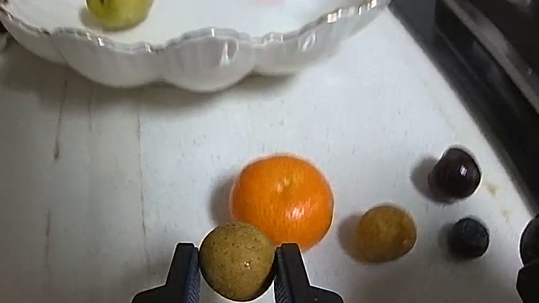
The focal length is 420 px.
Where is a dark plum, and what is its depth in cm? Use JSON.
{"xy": [454, 171], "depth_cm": 19.3}
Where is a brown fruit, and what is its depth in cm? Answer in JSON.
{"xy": [386, 233], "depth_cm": 17.0}
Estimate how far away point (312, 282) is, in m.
0.178
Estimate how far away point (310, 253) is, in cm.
18.8
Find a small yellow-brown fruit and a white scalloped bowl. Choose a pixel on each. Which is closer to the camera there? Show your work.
Small yellow-brown fruit: at (237, 260), depth ≈ 11.2 cm
White scalloped bowl: at (310, 39), depth ≈ 19.9 cm
Comparison: 11.2 < 19.9
Closer to the camera: small yellow-brown fruit
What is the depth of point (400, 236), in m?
0.170
